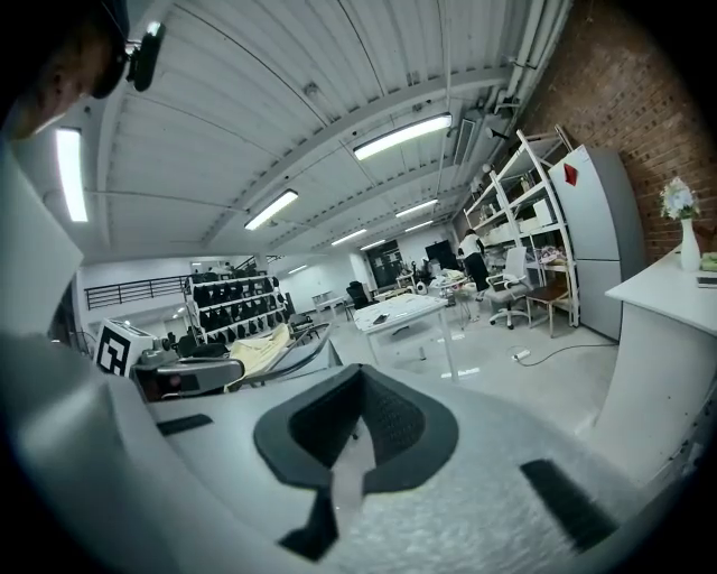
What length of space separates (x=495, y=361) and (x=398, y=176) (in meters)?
3.597

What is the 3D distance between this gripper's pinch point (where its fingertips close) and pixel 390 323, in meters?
0.965

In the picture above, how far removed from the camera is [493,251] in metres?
2.948

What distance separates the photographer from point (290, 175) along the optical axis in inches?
87.17

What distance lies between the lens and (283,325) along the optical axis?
2.694ft

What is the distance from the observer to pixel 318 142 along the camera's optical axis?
1.635 metres

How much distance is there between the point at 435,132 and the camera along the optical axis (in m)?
2.016

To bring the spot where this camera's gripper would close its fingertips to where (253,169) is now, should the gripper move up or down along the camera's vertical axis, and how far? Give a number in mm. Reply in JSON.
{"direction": "up", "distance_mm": 1558}

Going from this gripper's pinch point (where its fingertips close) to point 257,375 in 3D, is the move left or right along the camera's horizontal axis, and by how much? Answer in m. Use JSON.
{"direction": "left", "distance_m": 0.276}

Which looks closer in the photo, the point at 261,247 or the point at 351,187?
the point at 351,187

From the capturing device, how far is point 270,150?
163.6cm

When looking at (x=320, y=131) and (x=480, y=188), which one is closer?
(x=320, y=131)

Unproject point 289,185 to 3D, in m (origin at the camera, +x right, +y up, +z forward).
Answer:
(-1.179, 1.589, 2.477)

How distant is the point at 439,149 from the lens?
248.1 centimetres

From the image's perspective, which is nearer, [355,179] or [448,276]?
[448,276]

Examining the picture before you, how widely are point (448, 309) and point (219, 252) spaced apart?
5.165 metres

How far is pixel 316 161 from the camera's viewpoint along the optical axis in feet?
6.968

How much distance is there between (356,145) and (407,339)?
2.548m

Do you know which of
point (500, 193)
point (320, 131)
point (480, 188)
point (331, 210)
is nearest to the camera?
point (320, 131)

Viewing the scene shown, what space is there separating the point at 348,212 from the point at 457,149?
109.80 inches

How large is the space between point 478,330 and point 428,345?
0.714 metres

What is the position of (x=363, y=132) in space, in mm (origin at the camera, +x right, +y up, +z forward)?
(45, 1962, 1812)

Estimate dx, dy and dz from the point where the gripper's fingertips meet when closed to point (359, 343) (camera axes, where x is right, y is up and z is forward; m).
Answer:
(-0.013, -1.118, 2.902)

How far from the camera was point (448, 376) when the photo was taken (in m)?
1.342

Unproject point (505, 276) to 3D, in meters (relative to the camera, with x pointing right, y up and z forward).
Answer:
(1.896, 0.054, 1.790)

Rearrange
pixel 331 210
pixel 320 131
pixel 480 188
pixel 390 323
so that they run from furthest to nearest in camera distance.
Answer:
pixel 331 210 > pixel 480 188 > pixel 320 131 > pixel 390 323

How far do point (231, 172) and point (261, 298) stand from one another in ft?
8.728
